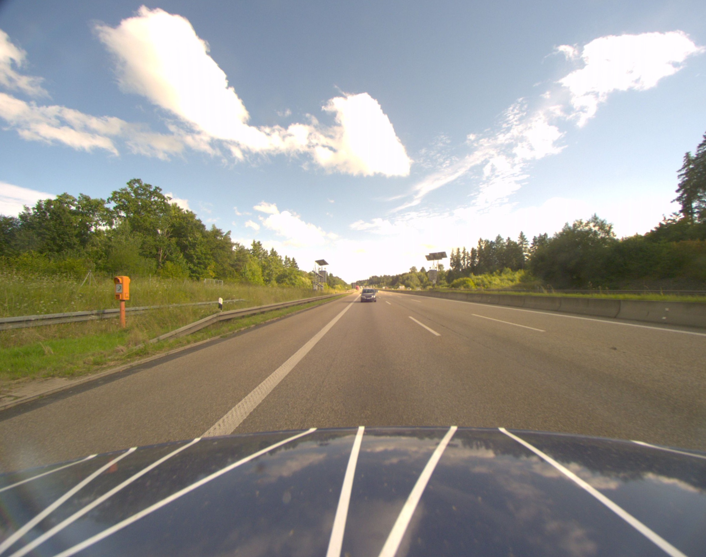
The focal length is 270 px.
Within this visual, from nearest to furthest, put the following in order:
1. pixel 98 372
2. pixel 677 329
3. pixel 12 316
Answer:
pixel 98 372, pixel 677 329, pixel 12 316

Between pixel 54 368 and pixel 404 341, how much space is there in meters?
8.15

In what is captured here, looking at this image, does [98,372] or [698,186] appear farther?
[698,186]

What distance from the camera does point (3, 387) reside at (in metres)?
4.90

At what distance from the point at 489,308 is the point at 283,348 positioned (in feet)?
51.8

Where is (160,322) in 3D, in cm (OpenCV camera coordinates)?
(-692, 161, 1008)

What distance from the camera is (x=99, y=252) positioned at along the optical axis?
44950 mm

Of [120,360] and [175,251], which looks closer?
[120,360]

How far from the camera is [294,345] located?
27.1ft

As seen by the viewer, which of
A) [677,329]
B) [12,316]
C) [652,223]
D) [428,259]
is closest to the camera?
[677,329]

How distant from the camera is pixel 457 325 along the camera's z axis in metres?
11.3

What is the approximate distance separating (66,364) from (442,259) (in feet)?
155

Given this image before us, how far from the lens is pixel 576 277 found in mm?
46277

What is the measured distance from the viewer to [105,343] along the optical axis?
793 centimetres

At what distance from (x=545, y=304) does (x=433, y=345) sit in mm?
12387

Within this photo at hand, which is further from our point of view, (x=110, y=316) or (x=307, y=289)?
(x=307, y=289)

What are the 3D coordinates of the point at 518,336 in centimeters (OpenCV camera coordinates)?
(540, 189, 862)

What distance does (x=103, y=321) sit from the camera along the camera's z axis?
989 cm

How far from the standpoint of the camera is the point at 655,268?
32482 mm

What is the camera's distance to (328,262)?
48.3 meters

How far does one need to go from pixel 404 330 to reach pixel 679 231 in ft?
225

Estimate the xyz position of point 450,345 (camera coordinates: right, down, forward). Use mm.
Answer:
(2803, 1921, 7585)

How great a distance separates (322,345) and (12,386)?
6.04 meters
